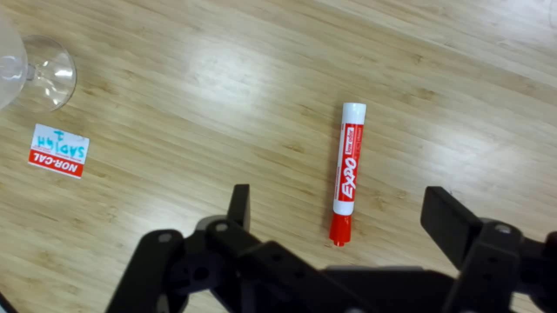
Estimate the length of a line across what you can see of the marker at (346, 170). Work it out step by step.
Real size ≈ 12.2 cm
Opposite edges: (339, 246), (354, 102)
Apparent size = sqrt((354 - 339)^2 + (246 - 102)^2) = 145 px
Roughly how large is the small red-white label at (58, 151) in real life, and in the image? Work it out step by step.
Real size ≈ 5.1 cm
Opposite edges: (31, 143), (85, 159)
Apparent size = sqrt((85 - 31)^2 + (159 - 143)^2) = 56 px
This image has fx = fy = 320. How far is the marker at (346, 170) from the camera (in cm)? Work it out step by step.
Depth = focal length * real size / apparent size = 320 * 12.2 / 145 = 26.9 cm
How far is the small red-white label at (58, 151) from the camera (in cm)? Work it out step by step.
Depth = focal length * real size / apparent size = 320 * 5.1 / 56 = 29.1 cm
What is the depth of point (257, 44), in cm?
27.0
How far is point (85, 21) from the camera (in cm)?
27.2
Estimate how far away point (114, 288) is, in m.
0.302
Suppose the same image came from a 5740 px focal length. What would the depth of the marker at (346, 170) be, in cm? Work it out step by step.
Depth = focal length * real size / apparent size = 5740 * 12.2 / 145 = 483.0 cm
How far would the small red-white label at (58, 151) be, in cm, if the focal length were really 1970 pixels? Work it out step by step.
Depth = focal length * real size / apparent size = 1970 * 5.1 / 56 = 179.4 cm
